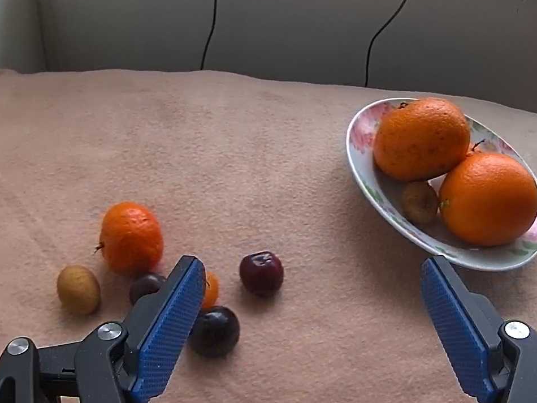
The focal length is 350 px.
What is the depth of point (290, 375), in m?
0.149
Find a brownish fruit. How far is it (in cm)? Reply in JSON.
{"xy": [420, 201], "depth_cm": 22.4}
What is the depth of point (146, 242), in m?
0.159
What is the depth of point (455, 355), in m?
0.078
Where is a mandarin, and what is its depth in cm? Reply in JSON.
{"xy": [132, 238], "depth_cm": 15.4}
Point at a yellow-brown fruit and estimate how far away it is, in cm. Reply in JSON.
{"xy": [78, 288], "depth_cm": 13.7}
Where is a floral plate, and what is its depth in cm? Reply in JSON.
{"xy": [366, 183], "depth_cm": 22.0}
